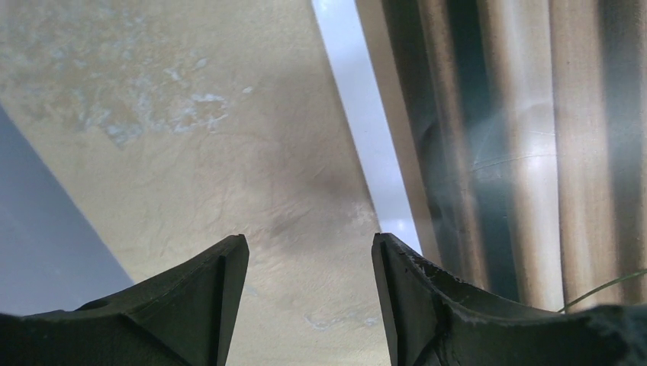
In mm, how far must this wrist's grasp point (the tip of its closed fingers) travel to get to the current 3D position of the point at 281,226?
38

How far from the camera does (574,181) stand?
0.146m

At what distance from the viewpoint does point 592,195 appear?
0.484ft

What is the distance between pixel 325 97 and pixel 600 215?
0.138 metres

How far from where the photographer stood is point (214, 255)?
0.111 m

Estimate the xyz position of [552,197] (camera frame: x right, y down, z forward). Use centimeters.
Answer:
(10.4, 0.5, 15.0)

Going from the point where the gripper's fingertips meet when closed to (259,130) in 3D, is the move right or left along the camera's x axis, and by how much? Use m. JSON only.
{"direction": "left", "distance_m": 0.026}

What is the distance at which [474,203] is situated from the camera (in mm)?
158

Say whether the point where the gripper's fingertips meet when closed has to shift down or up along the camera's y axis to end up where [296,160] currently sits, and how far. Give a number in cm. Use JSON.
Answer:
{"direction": "up", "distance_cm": 3.8}

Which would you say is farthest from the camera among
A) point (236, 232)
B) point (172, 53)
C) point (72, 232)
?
point (72, 232)

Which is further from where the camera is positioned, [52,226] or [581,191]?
[52,226]

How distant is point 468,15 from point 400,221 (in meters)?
0.096

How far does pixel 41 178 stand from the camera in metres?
0.194

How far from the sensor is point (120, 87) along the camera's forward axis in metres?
0.163

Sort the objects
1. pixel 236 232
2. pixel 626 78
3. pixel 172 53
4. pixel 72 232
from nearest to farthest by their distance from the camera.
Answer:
pixel 626 78, pixel 172 53, pixel 236 232, pixel 72 232

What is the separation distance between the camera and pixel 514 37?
128 millimetres

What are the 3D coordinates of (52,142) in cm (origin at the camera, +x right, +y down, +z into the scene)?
(-15.5, -2.5, 18.2)

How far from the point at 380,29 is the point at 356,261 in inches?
4.60

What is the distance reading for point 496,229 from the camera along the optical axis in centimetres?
16.1

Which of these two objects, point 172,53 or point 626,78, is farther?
point 172,53

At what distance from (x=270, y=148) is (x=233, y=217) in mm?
48

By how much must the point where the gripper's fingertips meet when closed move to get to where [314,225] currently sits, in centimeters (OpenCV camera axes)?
(0.0, -0.4, 2.9)

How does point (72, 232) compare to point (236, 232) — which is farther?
point (72, 232)

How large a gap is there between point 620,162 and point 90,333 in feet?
0.622

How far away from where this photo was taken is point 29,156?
188 mm

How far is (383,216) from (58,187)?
0.193m

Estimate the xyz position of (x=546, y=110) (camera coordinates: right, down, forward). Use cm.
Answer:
(9.2, -3.2, 13.7)
